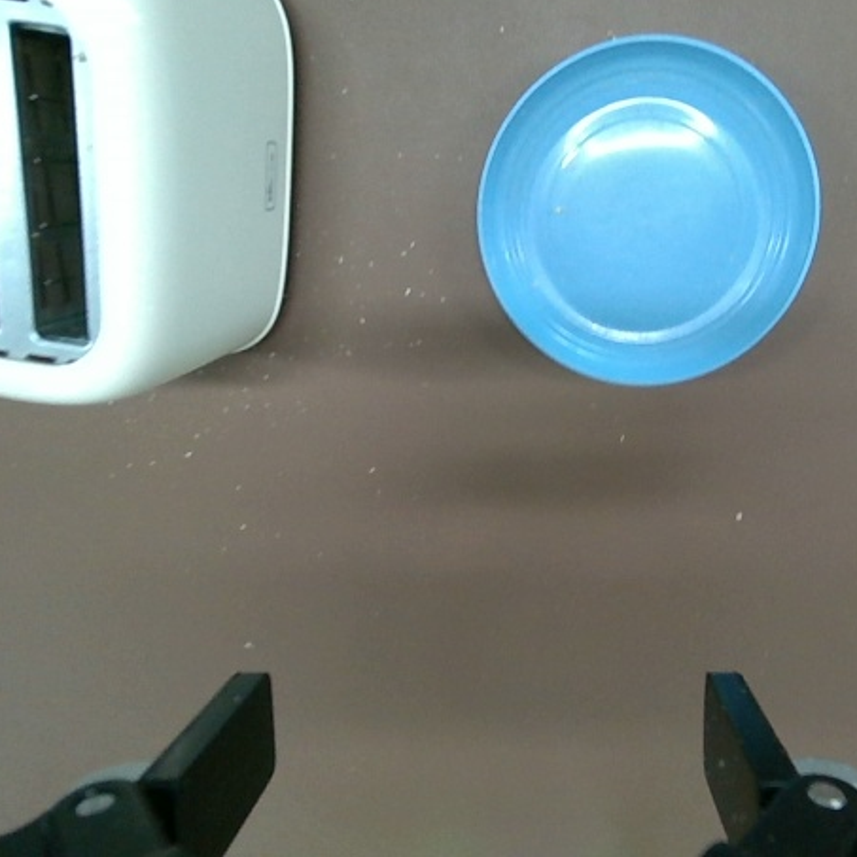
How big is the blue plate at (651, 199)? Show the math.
Physical size ≈ 19.6 cm
Edge pixels: (647, 36), (647, 383)
Size in pixels = 383 − 36 = 347 px
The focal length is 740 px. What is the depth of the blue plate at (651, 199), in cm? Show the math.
Depth = focal length × physical size ÷ size in pixels = 740 × 19.6 ÷ 347 = 41.8 cm
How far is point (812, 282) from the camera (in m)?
0.457
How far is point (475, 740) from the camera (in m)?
0.578
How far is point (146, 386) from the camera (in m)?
0.350
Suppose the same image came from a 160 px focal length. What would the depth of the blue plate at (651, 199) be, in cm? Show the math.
Depth = focal length × physical size ÷ size in pixels = 160 × 19.6 ÷ 347 = 9.0 cm
